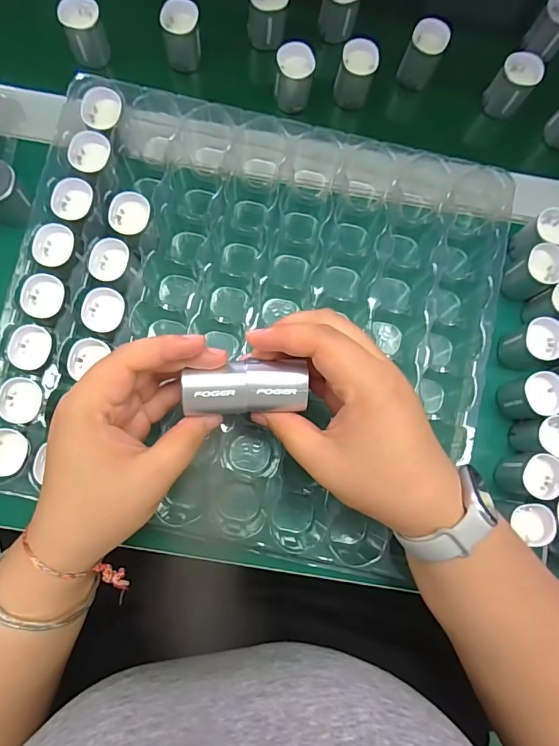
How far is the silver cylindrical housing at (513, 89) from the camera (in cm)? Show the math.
Edge pixels: (534, 53), (491, 117)
Real size ≈ 6.3 cm
Size in pixels = sqrt((534 - 491)^2 + (117 - 53)^2) = 77 px
Focal length ≈ 450 px
Distance from the camera = focal length * real size / size in pixels = 450 * 6.3 / 77 = 36.8 cm
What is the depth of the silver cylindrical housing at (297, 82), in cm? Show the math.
Edge pixels: (296, 41), (292, 114)
Real size ≈ 5.9 cm
Size in pixels = sqrt((296 - 292)^2 + (114 - 41)^2) = 73 px
Distance from the camera = focal length * real size / size in pixels = 450 * 5.9 / 73 = 36.4 cm
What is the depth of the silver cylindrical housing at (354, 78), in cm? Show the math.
Edge pixels: (365, 38), (347, 110)
Real size ≈ 6.0 cm
Size in pixels = sqrt((365 - 347)^2 + (110 - 38)^2) = 74 px
Distance from the camera = focal length * real size / size in pixels = 450 * 6.0 / 74 = 36.5 cm
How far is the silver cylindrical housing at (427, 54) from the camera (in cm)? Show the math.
Edge pixels: (439, 18), (408, 89)
Real size ≈ 6.3 cm
Size in pixels = sqrt((439 - 408)^2 + (89 - 18)^2) = 77 px
Distance from the camera = focal length * real size / size in pixels = 450 * 6.3 / 77 = 36.8 cm
